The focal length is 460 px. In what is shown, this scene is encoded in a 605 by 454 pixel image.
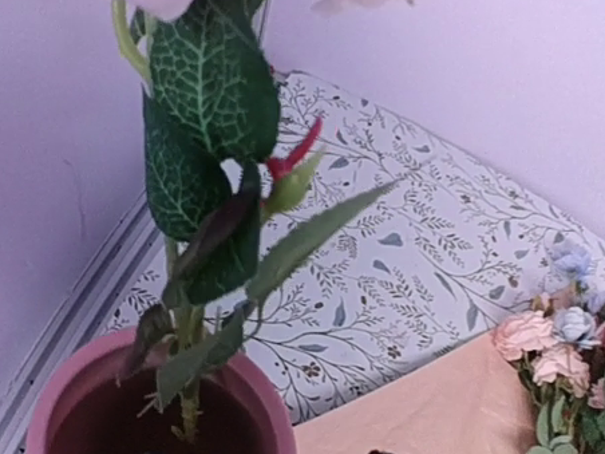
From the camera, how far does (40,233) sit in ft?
1.147

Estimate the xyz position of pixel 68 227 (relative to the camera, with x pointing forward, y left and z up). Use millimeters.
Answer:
(391, 220, 1)

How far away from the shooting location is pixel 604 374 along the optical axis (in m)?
0.411

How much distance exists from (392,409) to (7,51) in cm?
42.5

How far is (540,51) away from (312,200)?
339 mm

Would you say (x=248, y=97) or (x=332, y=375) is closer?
(x=248, y=97)

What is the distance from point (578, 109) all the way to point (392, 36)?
264 mm

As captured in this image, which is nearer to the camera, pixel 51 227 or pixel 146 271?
pixel 51 227

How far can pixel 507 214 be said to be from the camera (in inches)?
23.40

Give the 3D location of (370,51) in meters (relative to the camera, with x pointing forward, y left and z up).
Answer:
(0.582, -0.093, 0.236)

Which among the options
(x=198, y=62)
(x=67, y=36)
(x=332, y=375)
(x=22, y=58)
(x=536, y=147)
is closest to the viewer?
(x=198, y=62)

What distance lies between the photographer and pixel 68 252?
40.8 centimetres

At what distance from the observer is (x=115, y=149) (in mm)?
416

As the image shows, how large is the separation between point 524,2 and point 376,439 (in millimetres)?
495

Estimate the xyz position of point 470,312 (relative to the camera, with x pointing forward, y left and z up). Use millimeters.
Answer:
(499, -196, -97)

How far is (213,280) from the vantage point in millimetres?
106

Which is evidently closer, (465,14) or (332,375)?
(332,375)

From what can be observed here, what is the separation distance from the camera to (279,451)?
5.29 inches

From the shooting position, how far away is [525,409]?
0.448 metres

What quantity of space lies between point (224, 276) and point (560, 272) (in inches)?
23.40

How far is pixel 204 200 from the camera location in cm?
9.9

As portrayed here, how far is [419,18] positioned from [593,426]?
1.674 ft

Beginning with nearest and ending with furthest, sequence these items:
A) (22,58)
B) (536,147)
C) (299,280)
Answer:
(22,58), (299,280), (536,147)
